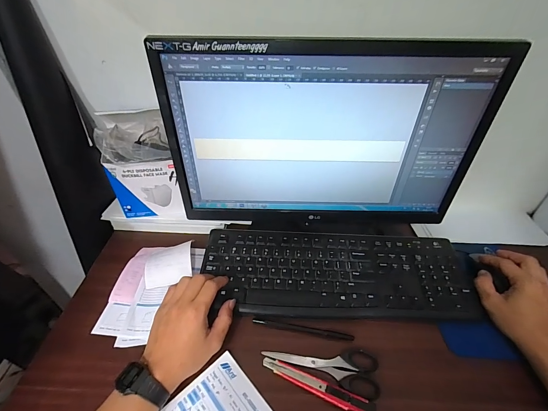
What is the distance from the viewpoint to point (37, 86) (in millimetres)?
413

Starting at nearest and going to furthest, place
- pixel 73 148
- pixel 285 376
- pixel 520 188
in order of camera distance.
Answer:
pixel 285 376, pixel 73 148, pixel 520 188

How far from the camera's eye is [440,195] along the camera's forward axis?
0.437 metres

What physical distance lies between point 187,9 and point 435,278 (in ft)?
1.909

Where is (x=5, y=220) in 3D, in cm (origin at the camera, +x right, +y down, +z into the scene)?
(-62.8, 3.4, 63.7)

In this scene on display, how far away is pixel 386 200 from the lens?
44.9cm

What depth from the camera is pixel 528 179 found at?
58.2 centimetres

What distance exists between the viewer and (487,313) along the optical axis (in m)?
0.409

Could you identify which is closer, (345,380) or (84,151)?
(345,380)

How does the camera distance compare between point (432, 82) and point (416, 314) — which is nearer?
point (432, 82)

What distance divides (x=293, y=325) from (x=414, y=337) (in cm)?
17.9

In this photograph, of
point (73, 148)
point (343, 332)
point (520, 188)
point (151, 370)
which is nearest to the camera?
point (151, 370)

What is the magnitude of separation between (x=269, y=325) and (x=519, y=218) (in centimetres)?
61.5

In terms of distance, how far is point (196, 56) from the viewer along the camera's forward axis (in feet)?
1.050

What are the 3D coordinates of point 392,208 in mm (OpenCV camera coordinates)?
(196, 5, 454)

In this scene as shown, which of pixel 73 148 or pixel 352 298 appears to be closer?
pixel 352 298

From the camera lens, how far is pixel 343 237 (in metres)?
0.498

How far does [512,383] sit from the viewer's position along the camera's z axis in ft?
1.141

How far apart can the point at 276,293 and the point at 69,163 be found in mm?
420

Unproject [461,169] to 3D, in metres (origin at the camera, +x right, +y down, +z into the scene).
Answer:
(0.279, -0.053, 0.405)

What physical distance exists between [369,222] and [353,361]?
27.8cm

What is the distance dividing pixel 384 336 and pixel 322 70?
1.224 feet

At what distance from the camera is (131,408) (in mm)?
295
